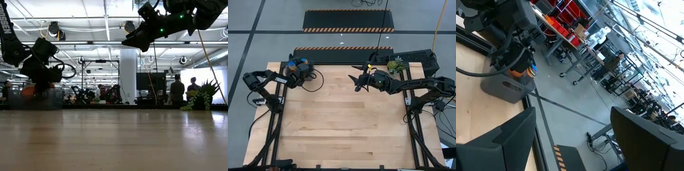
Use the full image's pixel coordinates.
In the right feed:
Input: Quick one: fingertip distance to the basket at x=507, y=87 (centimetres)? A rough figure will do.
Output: approximately 34 cm
